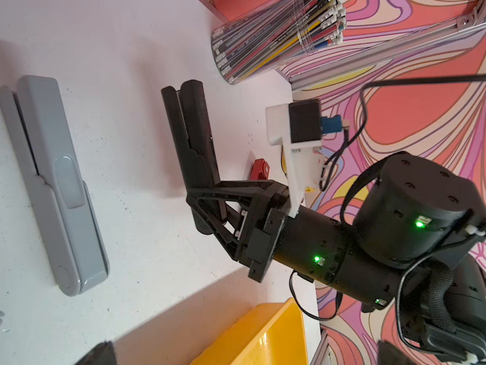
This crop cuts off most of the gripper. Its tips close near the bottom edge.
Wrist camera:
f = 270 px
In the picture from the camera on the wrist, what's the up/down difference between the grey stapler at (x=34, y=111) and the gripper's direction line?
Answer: Approximately 6.1 centimetres up.
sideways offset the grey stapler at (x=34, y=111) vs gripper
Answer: I'd say 13.3 centimetres left.
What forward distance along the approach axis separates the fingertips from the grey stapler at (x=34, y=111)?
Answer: The grey stapler at (x=34, y=111): 11.7 centimetres.
